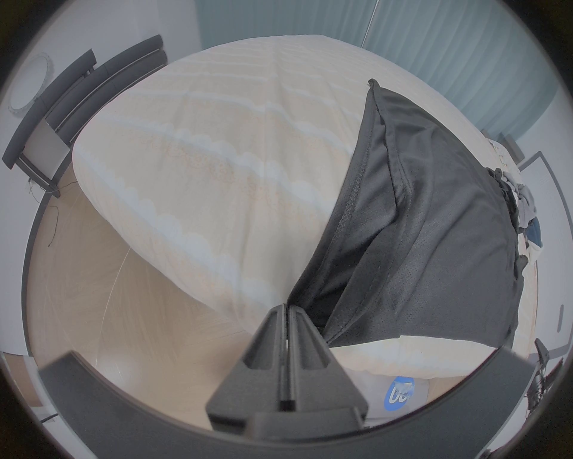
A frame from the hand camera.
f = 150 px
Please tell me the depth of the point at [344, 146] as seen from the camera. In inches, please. 5 in
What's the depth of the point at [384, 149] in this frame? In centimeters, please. 13 cm
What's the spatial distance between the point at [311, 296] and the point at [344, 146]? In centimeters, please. 13 cm
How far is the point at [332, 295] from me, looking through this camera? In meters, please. 0.09 m
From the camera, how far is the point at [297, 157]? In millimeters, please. 120 mm
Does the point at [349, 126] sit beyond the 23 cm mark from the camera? nope
